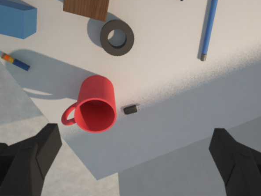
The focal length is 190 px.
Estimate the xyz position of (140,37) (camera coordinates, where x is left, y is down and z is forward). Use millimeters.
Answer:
(-18, -110, 339)

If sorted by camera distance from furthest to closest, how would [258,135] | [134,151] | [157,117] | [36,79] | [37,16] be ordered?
[258,135], [134,151], [157,117], [36,79], [37,16]

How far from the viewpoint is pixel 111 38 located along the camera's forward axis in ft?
1.096

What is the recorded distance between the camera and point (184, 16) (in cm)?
33.1

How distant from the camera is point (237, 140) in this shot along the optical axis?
2.140 feet

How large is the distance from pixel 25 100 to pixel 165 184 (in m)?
1.052

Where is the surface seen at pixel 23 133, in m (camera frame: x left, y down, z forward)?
(0.771, 0.250, 1.353)

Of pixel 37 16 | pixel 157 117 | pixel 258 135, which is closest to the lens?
pixel 37 16

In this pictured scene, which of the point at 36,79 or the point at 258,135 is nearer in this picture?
the point at 36,79

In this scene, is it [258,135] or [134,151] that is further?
[258,135]

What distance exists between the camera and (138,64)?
0.363m

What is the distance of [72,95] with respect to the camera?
14.83 inches

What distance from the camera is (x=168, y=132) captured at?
456 mm

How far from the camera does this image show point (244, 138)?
648 mm

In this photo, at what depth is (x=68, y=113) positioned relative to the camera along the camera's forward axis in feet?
1.143

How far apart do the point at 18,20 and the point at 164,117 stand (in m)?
0.326

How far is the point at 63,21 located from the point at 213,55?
0.941 feet

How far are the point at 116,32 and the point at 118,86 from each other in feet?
0.341

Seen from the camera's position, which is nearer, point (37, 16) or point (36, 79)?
point (37, 16)

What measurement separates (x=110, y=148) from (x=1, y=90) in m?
1.066

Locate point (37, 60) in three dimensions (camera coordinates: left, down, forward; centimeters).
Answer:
(16.6, -6.7, 33.6)

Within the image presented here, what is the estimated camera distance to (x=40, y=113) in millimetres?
1296

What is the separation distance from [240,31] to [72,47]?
0.319 metres
